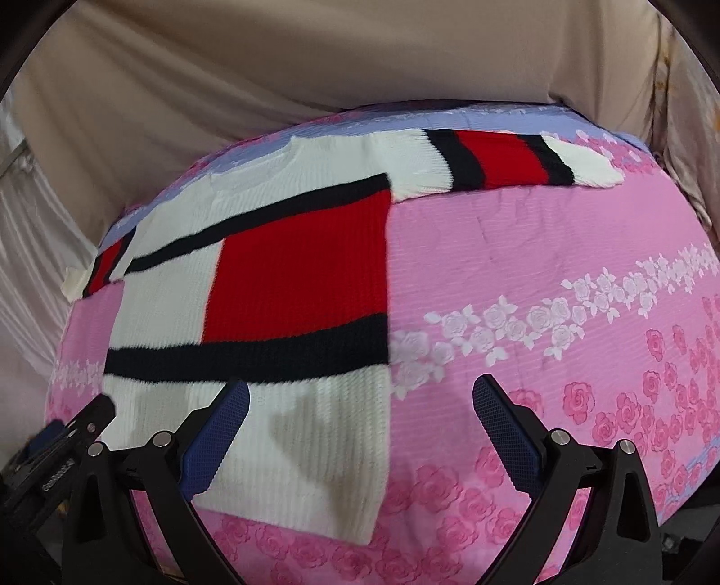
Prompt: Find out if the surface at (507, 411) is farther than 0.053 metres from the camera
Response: yes

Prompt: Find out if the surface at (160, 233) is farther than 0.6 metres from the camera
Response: no

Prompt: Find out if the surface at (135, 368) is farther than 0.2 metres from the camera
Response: yes

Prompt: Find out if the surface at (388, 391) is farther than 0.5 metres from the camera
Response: no

